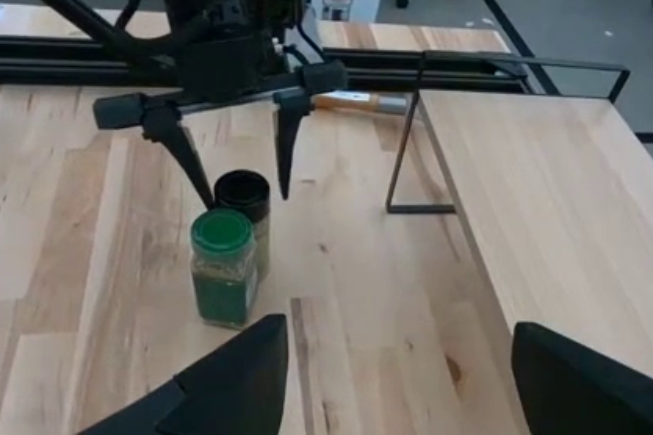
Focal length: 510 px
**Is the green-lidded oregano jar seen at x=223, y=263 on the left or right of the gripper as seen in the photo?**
left

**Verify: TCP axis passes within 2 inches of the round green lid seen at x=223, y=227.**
no

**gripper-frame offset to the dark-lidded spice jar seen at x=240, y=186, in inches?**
4.1 left, 1.4 down, 12.0 forward

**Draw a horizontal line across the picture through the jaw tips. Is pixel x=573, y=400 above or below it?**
below

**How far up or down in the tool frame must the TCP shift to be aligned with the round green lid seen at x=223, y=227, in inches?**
2.2 down

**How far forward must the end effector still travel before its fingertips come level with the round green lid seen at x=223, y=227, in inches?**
10.3

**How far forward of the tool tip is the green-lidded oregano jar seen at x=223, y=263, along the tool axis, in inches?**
9.7

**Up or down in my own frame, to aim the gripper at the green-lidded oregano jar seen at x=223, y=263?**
down

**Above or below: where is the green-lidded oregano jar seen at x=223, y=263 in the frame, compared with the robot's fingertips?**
above

